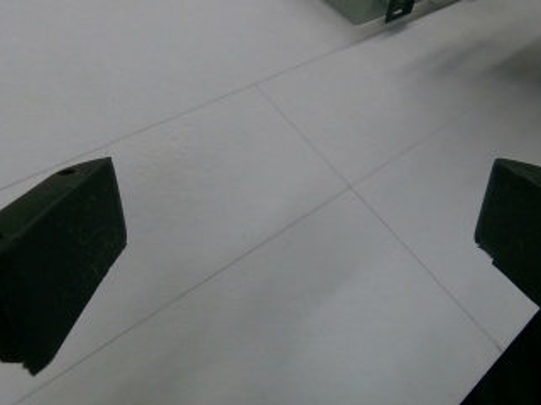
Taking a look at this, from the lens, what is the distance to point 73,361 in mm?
145

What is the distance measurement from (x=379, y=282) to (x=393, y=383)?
0.148 feet

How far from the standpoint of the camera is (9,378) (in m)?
0.139

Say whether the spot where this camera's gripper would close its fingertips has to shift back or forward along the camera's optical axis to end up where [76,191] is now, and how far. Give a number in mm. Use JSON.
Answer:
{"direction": "back", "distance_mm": 29}

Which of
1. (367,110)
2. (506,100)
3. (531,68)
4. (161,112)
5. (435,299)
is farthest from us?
(531,68)

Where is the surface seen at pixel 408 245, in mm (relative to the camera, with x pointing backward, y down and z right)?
(-193, 23, 73)

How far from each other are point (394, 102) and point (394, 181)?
66mm

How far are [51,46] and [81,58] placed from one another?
0.069 ft

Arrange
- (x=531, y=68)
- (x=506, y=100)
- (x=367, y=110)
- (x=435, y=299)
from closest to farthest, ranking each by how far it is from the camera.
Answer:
(x=435, y=299)
(x=367, y=110)
(x=506, y=100)
(x=531, y=68)

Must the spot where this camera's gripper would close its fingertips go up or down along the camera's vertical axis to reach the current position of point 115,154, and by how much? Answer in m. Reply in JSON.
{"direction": "up", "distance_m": 0.021}

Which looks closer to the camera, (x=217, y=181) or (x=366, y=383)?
(x=366, y=383)

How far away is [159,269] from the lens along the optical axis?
0.169 meters

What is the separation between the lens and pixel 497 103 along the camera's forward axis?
260 millimetres

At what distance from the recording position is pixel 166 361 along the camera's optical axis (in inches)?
5.89

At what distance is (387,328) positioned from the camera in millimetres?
169

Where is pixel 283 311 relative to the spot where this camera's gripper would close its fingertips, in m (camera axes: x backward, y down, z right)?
(-0.059, 0.054, 0.000)

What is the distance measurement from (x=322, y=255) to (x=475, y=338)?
8.3 centimetres

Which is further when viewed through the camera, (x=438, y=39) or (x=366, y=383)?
(x=438, y=39)

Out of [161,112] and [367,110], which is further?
[367,110]

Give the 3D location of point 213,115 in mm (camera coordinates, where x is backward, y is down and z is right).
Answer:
(-219, -52, -33)

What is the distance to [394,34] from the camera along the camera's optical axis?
285 millimetres

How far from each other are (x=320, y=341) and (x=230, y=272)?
0.167ft

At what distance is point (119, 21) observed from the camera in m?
0.250

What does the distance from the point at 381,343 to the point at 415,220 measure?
7.2cm

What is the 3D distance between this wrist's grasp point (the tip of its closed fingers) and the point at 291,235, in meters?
0.082

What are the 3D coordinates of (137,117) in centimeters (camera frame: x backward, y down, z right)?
(-21.0, -4.9, -7.6)

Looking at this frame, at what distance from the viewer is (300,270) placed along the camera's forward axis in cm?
17.8
